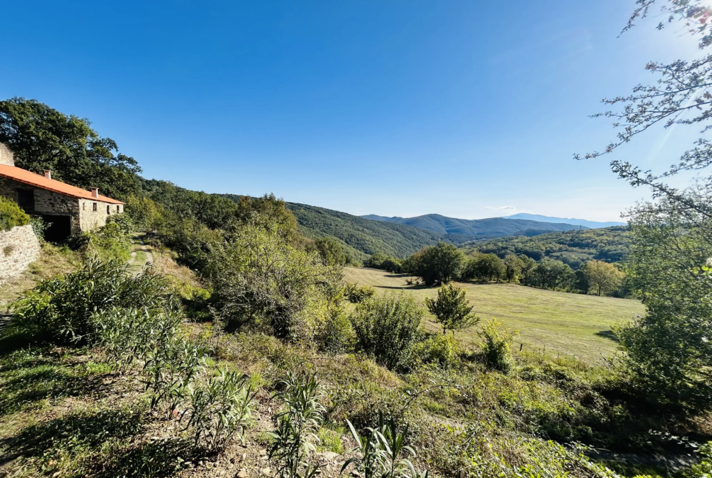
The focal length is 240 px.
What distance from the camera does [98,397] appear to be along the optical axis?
13.6ft

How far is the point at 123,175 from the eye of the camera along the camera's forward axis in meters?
31.7

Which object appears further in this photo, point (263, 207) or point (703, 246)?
point (263, 207)

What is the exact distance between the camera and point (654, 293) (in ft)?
33.9

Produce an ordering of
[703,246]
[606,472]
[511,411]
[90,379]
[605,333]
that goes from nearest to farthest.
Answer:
[606,472], [90,379], [511,411], [703,246], [605,333]

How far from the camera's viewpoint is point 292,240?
30078mm

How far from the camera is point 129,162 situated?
3469 centimetres

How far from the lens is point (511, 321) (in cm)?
3366

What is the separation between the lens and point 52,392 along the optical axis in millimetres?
4051

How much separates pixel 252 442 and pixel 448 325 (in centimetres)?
2007

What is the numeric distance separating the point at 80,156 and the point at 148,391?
127 ft

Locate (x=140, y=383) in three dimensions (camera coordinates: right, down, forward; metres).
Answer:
(-4.19, 2.82, 4.75)

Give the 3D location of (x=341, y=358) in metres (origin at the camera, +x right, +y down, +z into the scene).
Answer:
(-0.56, 4.51, 9.18)

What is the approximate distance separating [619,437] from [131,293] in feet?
49.4

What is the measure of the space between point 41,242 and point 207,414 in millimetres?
18259

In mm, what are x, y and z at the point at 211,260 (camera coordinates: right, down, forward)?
(-9601, 1455, 16219)

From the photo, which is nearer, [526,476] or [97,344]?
[526,476]

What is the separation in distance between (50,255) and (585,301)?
236ft

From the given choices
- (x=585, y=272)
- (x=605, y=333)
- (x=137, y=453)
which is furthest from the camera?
(x=585, y=272)

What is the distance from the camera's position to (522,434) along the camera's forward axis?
616 cm

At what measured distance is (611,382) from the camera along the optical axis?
11.4 m

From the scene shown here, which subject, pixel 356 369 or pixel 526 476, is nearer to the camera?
pixel 526 476

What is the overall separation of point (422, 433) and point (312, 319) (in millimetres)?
7801
